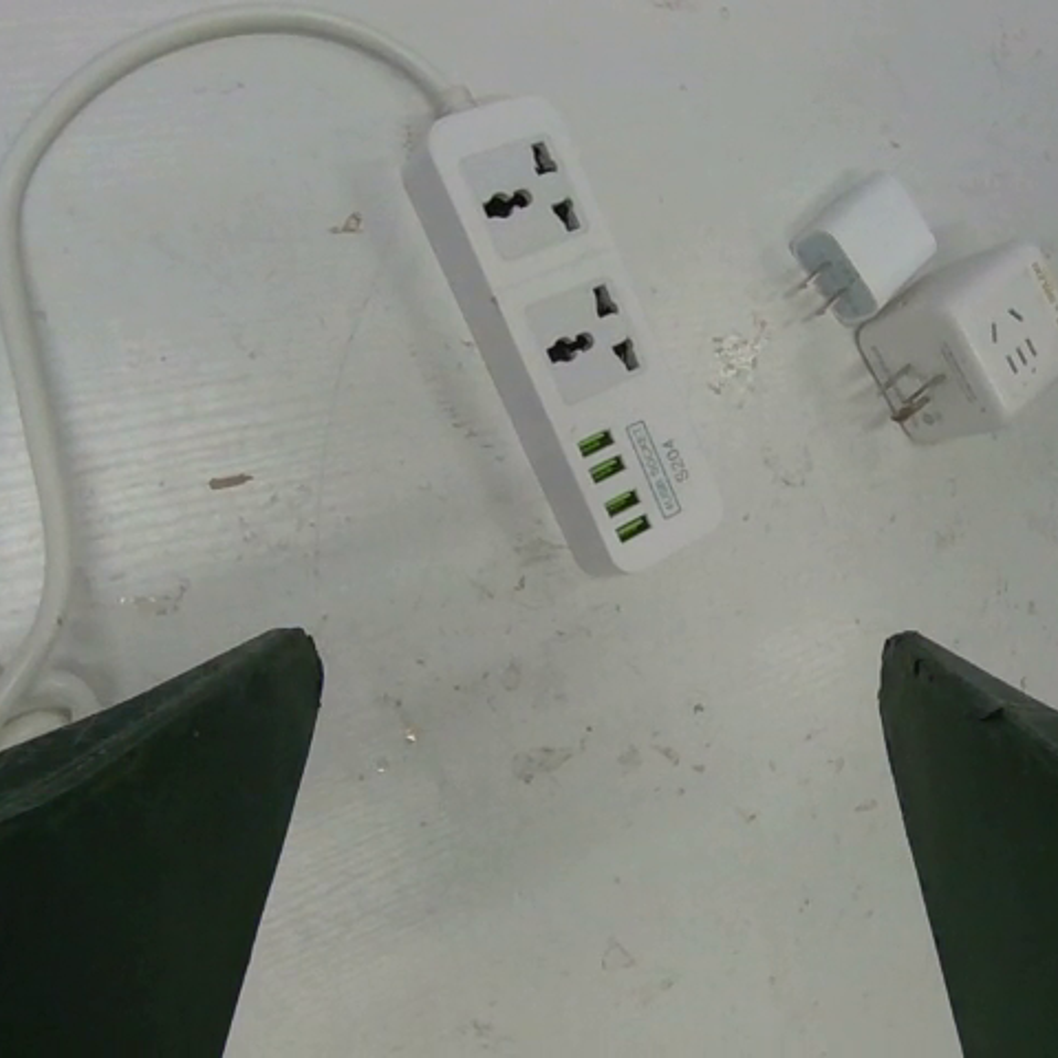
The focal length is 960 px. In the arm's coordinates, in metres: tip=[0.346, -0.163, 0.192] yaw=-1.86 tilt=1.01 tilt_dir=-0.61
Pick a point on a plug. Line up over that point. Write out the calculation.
Plug: pixel (973, 342)
Where the gripper would land: (369, 615)
Error right in the image ~ 0.206 m
Error up in the image ~ 0.101 m
Image right, in the arm's axes = (cos(yaw), sin(yaw)) = (cos(-1.86), sin(-1.86)) = (-0.285, -0.958)
Image up, in the arm's axes = (-sin(yaw), cos(yaw)) = (0.958, -0.285)
Move = error right * image right + error up * image up = 0.206 * (-0.285, -0.958) + 0.101 * (0.958, -0.285) = (0.038, -0.226) m
Goal = tip + move = (0.346, -0.163) + (0.038, -0.226) = (0.384, -0.389) m
Length of the move = sqrt(0.038**2 + (-0.226)**2) = 0.229 m
Lined up before moving (within 0.02 m)? 0.229 >= 0.02, so no
